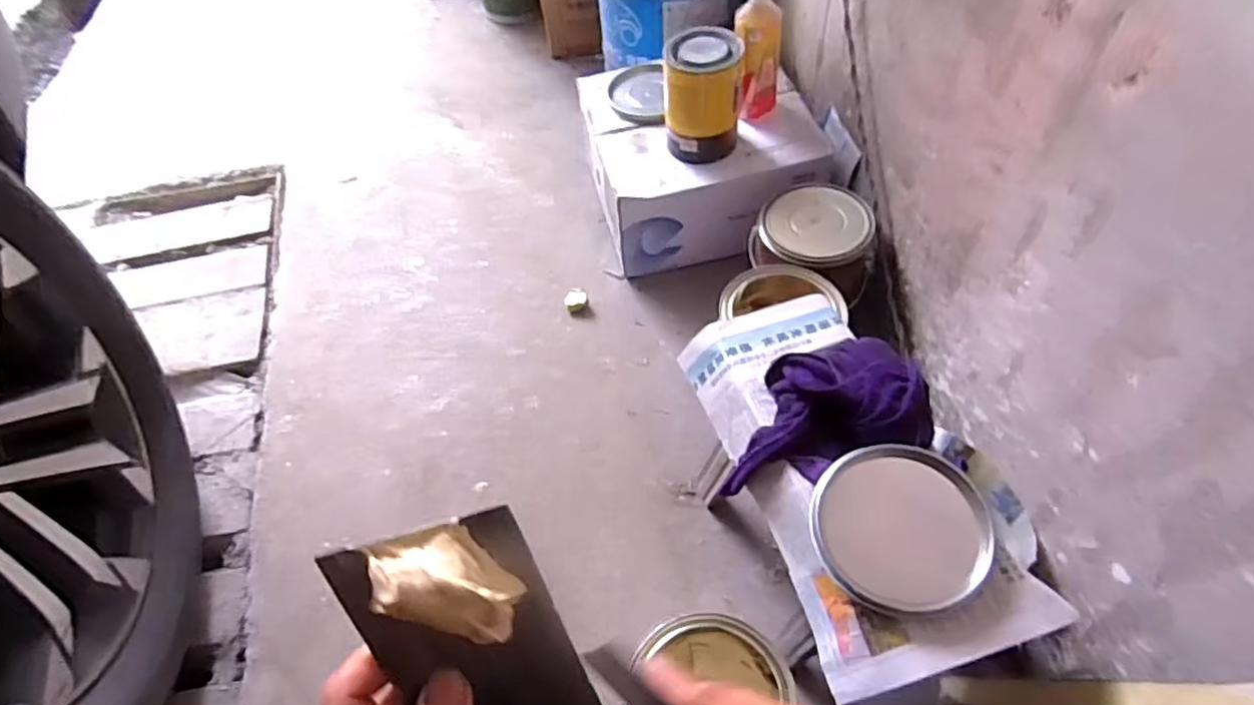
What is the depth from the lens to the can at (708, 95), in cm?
96.0
